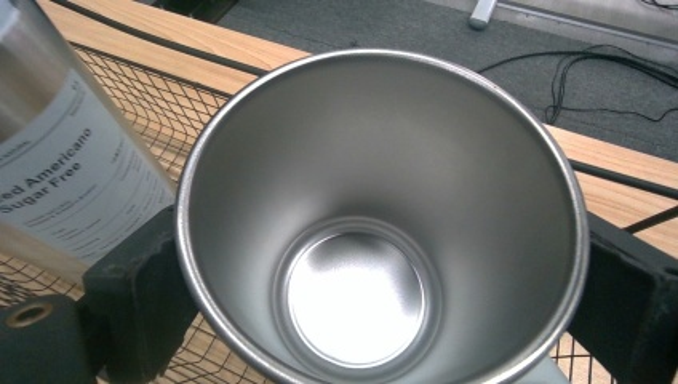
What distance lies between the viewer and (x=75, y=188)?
0.479ft

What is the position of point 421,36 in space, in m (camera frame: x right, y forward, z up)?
(0.314, 1.295, 0.588)

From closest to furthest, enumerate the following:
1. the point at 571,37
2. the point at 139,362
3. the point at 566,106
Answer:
the point at 139,362
the point at 566,106
the point at 571,37

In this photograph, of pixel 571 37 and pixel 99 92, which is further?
pixel 571 37

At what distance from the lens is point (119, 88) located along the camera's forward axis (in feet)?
1.02

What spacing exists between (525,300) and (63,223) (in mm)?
180

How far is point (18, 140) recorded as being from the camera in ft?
0.39

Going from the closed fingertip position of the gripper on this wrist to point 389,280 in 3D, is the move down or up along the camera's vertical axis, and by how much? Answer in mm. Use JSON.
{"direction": "down", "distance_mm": 20}

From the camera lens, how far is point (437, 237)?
10.4cm

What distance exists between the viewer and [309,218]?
11.2cm

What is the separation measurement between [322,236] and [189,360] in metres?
0.15

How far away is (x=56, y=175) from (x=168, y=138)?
157 mm

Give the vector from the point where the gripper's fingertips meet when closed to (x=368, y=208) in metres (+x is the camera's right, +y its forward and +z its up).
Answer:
(0.001, 0.003, 0.003)

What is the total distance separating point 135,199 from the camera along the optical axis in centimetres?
18.0

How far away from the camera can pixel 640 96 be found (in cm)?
115.5

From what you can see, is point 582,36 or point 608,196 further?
point 582,36

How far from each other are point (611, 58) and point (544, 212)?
5.160ft

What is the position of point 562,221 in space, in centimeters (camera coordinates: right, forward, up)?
(4.7, 7.3, -0.6)

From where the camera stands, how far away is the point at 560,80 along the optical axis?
3.901 feet

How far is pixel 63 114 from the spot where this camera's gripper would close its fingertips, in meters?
0.12

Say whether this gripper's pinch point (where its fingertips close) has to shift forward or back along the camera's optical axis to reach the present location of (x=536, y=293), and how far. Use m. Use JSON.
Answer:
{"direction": "back", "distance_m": 0.040}

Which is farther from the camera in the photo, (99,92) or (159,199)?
(159,199)

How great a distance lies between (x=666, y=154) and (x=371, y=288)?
137.1 centimetres

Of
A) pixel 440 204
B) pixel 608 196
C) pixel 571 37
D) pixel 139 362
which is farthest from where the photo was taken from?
pixel 571 37

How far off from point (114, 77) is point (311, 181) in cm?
31.3

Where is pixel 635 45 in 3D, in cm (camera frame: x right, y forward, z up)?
(109.5, 126.7, 54.1)

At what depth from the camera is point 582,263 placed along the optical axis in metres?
0.07
